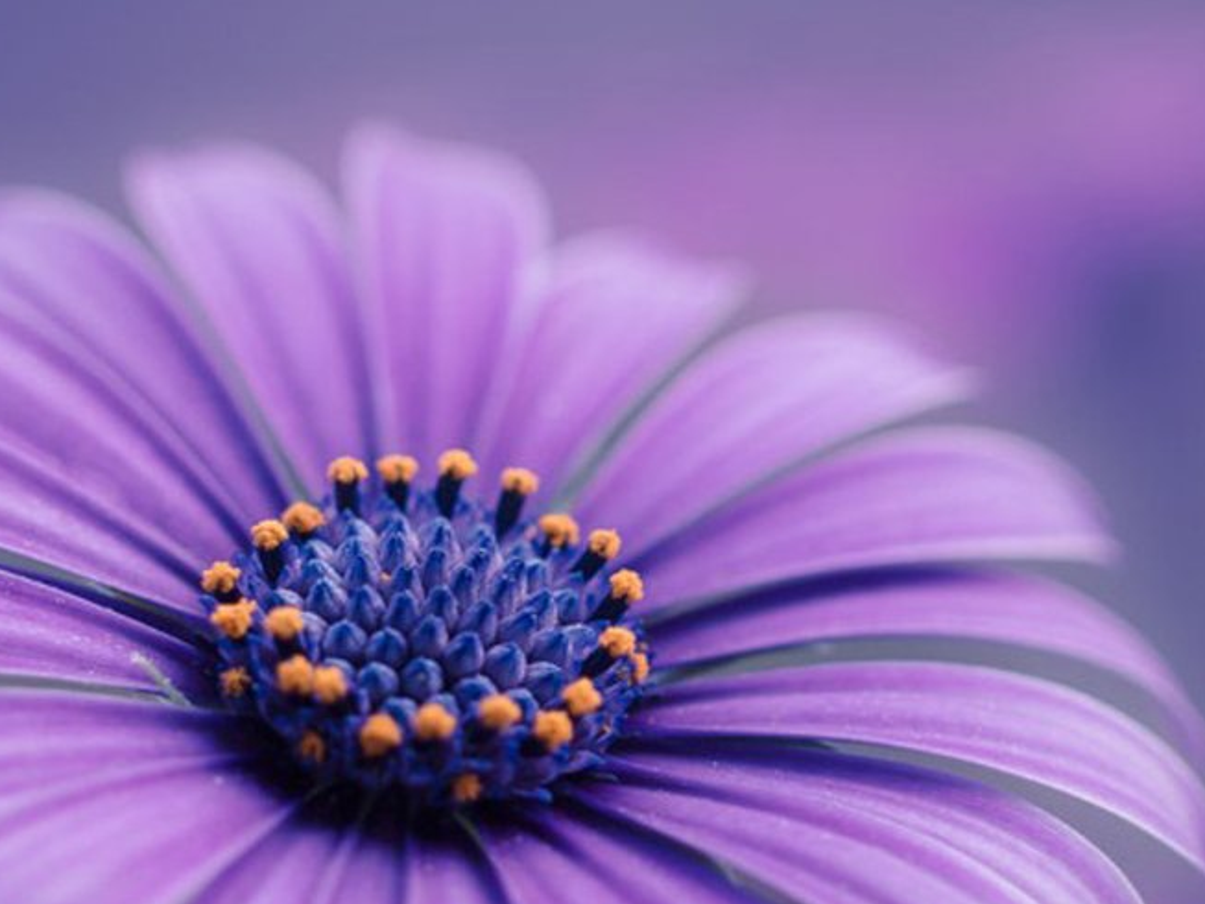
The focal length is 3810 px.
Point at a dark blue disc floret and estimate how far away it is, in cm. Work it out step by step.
Location: (429, 639)
Opposite edges: (203, 609), (646, 663)
Apparent span = sqrt((646 - 203)**2 + (663 - 609)**2) = 446 px
True span ~ 1.8 cm
Distance = focal length * true span / apparent span = 3810 * 1.8 / 446 = 15.4 cm
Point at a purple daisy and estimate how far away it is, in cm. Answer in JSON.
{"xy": [425, 722], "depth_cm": 14.2}
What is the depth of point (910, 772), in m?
0.146
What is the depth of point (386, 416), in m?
0.167
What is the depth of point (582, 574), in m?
0.160
